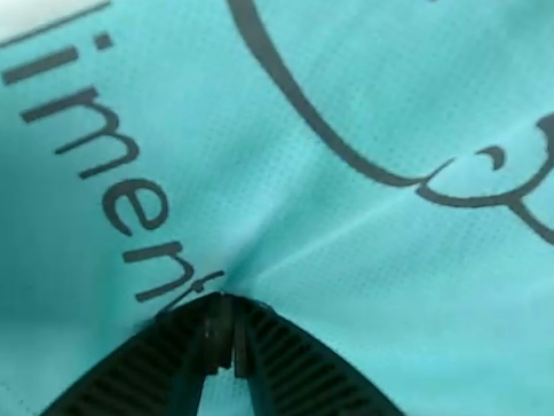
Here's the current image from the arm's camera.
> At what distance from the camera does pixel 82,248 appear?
It's 0.118 meters away.
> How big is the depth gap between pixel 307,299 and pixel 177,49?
About 0.034 meters further away.
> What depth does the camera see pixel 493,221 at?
Looks like 0.125 meters.
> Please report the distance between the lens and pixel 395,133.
Maybe 0.111 meters.
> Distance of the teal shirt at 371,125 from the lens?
Estimated at 0.109 meters.
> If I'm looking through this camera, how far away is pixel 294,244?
That's 0.124 meters.
